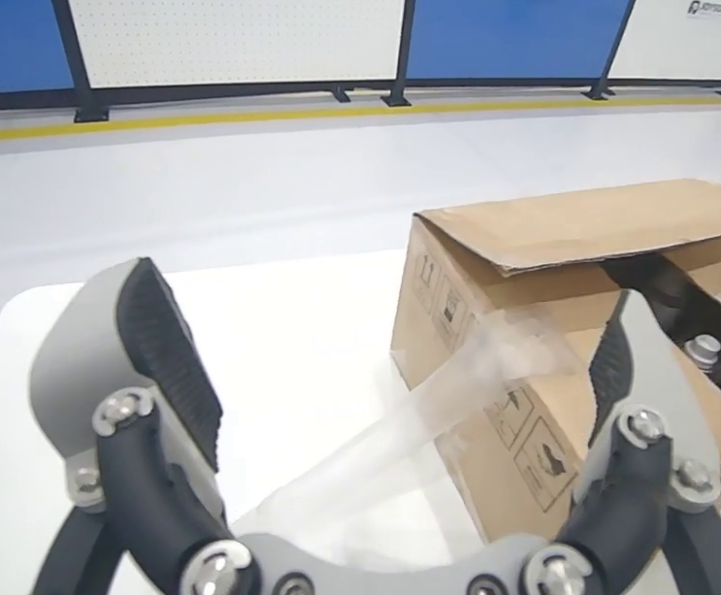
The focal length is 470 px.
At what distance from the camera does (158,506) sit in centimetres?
7.2

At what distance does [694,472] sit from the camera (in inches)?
3.02

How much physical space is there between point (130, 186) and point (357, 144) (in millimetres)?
962

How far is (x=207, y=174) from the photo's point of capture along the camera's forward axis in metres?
1.832

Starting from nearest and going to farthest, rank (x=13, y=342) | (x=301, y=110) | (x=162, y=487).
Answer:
(x=162, y=487) < (x=13, y=342) < (x=301, y=110)

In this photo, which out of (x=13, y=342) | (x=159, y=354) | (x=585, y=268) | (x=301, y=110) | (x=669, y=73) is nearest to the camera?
(x=159, y=354)

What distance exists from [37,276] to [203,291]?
3.891 feet

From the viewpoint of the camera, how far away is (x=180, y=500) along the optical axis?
2.90 inches

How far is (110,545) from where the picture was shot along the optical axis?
84 mm

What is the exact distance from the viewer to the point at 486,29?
2.274 metres

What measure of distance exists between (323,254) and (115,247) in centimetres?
66.5

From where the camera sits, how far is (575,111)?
2.566 meters

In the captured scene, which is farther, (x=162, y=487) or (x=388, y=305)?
(x=388, y=305)

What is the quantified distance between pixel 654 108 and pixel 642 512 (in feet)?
11.327

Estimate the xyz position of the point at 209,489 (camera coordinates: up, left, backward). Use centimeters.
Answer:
(-3.6, 2.8, -8.8)

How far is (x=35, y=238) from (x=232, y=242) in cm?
62.7

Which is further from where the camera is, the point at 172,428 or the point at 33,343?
the point at 33,343

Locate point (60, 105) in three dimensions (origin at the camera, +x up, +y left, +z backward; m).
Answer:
(0.856, 1.342, -2.039)

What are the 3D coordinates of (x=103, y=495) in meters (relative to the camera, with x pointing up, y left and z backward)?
(-0.032, 0.041, -0.077)

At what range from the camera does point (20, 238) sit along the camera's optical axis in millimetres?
1499

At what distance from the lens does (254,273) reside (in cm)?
52.7

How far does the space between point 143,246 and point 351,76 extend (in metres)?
1.376
